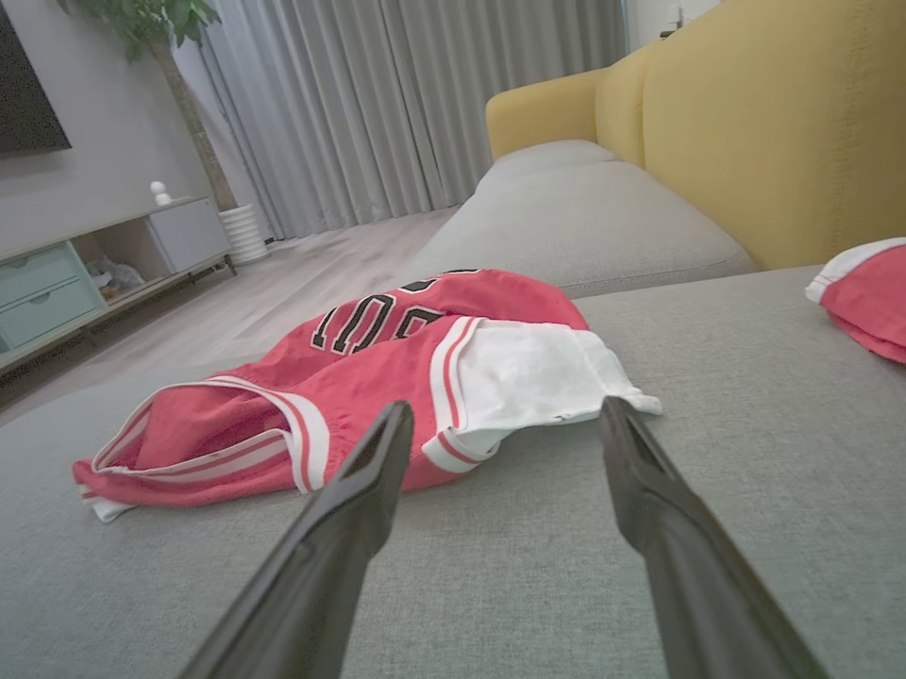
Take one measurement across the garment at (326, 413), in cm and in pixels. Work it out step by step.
True span ≈ 33.3 cm
Opposite edges: (80, 489), (589, 333)
Span in pixels = √((589 - 80)² + (489 - 333)²) = 532 px
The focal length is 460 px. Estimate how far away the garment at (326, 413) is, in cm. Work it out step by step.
Depth = focal length · true span / span in pixels = 460 · 33.3 / 532 = 28.8 cm
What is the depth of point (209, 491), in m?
0.262
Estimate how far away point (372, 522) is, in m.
0.083
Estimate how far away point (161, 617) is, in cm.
21.0
